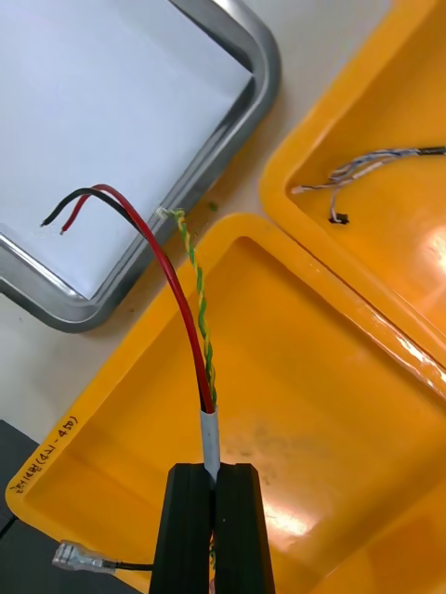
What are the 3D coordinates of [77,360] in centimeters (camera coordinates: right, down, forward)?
(-12.4, 5.8, 32.9)

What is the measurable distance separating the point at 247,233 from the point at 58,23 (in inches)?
7.89

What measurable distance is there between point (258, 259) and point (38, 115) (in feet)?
0.647

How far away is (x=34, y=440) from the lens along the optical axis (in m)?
0.358

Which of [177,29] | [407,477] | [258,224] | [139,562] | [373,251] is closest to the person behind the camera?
[258,224]

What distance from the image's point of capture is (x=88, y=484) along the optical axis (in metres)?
0.342

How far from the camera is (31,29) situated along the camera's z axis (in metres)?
0.253

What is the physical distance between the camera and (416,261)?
0.287 m

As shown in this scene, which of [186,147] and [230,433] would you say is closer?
[186,147]

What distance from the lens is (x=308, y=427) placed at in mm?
335

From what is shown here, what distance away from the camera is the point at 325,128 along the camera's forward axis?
0.675 ft

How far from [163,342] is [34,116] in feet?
0.658

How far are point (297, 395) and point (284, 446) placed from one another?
0.181 feet

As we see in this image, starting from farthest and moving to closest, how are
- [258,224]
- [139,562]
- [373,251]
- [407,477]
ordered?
1. [407,477]
2. [139,562]
3. [373,251]
4. [258,224]

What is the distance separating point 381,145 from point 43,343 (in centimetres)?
32.0

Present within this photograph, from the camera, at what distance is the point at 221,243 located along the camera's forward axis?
0.741 feet

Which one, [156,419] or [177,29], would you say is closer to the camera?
[177,29]

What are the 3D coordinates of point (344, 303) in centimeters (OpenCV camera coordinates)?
(8.2, 0.5, 23.4)

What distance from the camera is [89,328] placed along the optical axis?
28.5 cm

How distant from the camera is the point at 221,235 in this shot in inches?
8.83

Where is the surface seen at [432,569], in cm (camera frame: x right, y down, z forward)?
(18.6, 23.4, 31.1)

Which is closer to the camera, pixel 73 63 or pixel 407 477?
pixel 73 63

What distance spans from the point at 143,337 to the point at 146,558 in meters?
0.231
